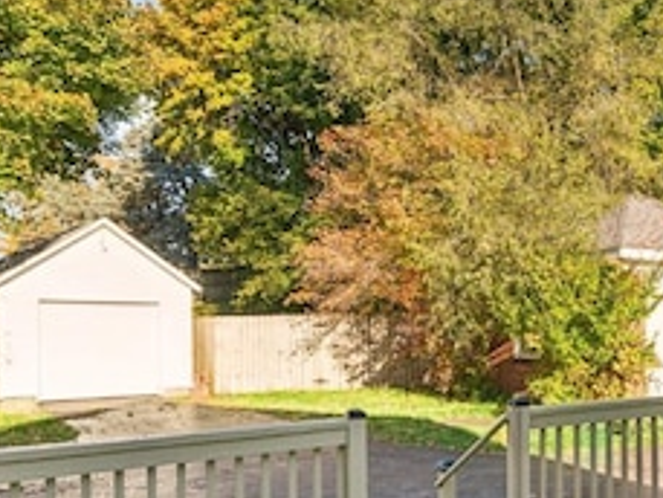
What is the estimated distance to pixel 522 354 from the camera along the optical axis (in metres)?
12.2

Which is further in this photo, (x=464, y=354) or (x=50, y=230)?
(x=50, y=230)

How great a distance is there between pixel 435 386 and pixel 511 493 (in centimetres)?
1063

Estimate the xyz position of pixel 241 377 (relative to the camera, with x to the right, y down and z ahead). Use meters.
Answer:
(-1.50, 2.36, 15.70)

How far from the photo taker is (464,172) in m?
11.3

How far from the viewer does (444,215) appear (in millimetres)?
12027

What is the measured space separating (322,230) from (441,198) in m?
3.99

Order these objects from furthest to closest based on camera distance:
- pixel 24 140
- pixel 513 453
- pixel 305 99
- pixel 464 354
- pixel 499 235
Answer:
pixel 305 99 > pixel 24 140 > pixel 464 354 > pixel 499 235 > pixel 513 453

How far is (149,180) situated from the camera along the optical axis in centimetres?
2554

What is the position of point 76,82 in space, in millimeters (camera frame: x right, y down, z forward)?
(-4366, -2906, 17084)

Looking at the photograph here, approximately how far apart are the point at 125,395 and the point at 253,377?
7.01 ft

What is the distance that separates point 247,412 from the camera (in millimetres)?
12936

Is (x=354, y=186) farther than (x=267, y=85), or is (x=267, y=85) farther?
(x=267, y=85)

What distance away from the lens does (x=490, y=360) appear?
13.0m

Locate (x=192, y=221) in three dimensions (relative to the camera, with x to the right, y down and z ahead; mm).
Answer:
(-3213, -582, 22334)

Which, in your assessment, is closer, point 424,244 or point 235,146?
point 424,244

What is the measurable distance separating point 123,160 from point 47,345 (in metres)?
12.4

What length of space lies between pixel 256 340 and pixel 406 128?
4783 mm

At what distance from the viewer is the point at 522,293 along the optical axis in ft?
34.8

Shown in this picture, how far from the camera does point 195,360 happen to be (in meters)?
15.8

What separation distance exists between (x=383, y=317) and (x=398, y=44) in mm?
4682

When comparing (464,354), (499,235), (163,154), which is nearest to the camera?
(499,235)

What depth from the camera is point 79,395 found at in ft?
47.5
